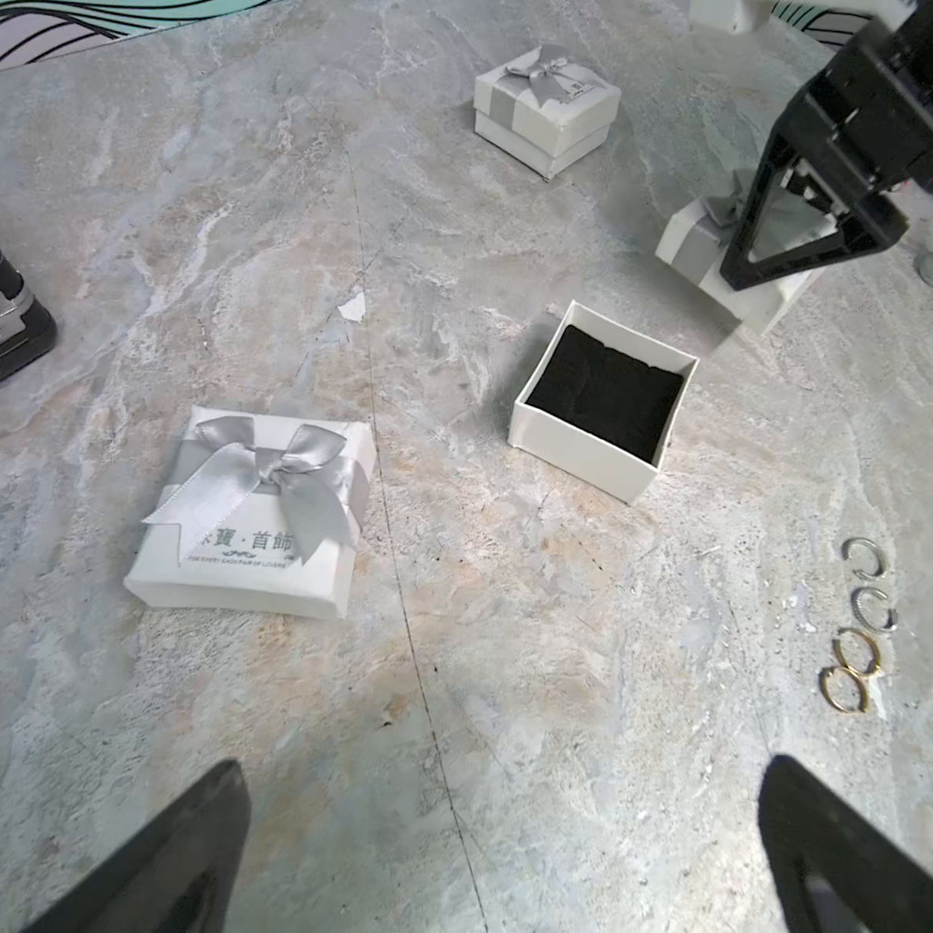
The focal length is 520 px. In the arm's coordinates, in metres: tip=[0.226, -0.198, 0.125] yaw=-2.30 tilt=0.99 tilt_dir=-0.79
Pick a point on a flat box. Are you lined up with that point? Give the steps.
Flat box: pixel (253, 557)
Spot straight below the gripper: (475, 784)
Error right in the image ~ -0.085 m
Error up in the image ~ 0.069 m
Image right, in the arm's axes = (cos(yaw), sin(yaw)) = (cos(-2.30), sin(-2.30)) = (-0.666, -0.746)
Image up, in the arm's axes = (-sin(yaw), cos(yaw)) = (0.746, -0.666)
Move = error right * image right + error up * image up = -0.085 * (-0.666, -0.746) + 0.069 * (0.746, -0.666) = (0.108, 0.017) m
Target = tip + move = (0.226, -0.198) + (0.108, 0.017) = (0.334, -0.181) m
Length of the move = sqrt(0.108**2 + 0.017**2) = 0.109 m
Lined up (within 0.02 m)? 0.109 >= 0.02, so no
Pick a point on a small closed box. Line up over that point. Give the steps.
Small closed box: pixel (546, 104)
Spot straight below the gripper: (475, 784)
Error right in the image ~ 0.036 m
Error up in the image ~ 0.368 m
Image right, in the arm's axes = (cos(yaw), sin(yaw)) = (cos(-2.30), sin(-2.30)) = (-0.666, -0.746)
Image up, in the arm's axes = (-sin(yaw), cos(yaw)) = (0.746, -0.666)
Move = error right * image right + error up * image up = 0.036 * (-0.666, -0.746) + 0.368 * (0.746, -0.666) = (0.251, -0.272) m
Target = tip + move = (0.226, -0.198) + (0.251, -0.272) = (0.477, -0.470) m
Length of the move = sqrt(0.251**2 + (-0.272)**2) = 0.370 m
Lined up before moving (within 0.02 m)? 0.370 >= 0.02, so no
